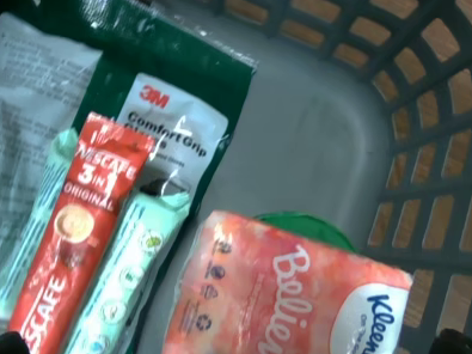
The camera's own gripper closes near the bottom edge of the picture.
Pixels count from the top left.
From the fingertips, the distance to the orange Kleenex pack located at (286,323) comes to 3 centimetres.
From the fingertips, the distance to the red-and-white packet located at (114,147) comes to 12 centimetres.
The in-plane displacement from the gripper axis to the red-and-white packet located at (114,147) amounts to 5 centimetres left and 2 centimetres up.
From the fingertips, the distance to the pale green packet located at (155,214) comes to 11 centimetres.
